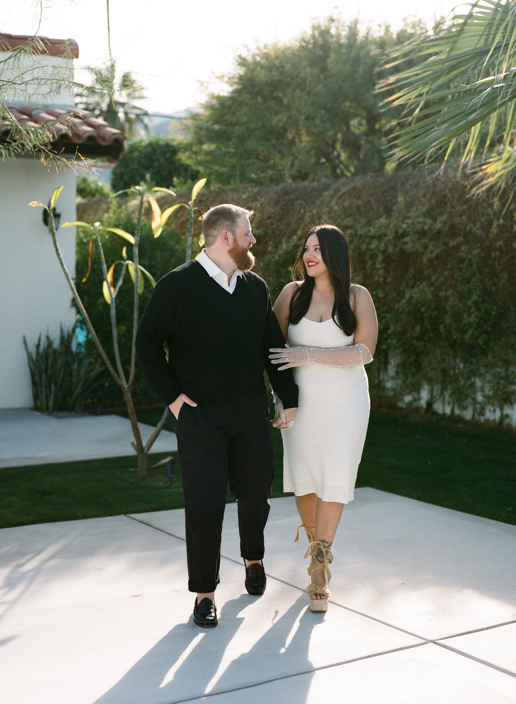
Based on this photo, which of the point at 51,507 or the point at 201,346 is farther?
the point at 51,507

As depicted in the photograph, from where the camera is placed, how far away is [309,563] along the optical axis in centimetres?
397

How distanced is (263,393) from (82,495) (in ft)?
7.56

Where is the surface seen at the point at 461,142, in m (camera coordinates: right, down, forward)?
(1.66, -1.71, 6.21)

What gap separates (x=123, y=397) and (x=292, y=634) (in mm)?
6503

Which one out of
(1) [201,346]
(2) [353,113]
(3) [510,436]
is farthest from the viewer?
(2) [353,113]

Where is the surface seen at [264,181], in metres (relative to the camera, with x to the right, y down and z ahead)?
(0.18, -4.71, 20.91)

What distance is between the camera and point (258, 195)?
10.6 m

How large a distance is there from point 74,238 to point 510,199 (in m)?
4.89

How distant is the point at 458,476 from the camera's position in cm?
609

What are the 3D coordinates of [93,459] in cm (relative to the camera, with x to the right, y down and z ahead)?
(-138, 90, 638)

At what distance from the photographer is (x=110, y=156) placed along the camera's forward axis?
837 cm

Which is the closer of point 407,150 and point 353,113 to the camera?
point 407,150

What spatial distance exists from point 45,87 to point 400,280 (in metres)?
4.50

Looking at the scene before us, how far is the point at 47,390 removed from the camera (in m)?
8.55

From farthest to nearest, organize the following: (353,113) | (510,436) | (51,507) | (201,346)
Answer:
(353,113), (510,436), (51,507), (201,346)

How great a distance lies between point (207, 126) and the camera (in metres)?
21.4

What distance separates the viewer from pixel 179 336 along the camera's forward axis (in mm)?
3223

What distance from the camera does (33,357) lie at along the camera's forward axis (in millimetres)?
8633

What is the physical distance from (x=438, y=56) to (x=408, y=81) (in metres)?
0.29

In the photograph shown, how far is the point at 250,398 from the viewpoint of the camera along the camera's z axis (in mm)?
3314

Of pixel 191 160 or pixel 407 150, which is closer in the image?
pixel 407 150

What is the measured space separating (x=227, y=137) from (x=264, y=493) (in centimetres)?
1913
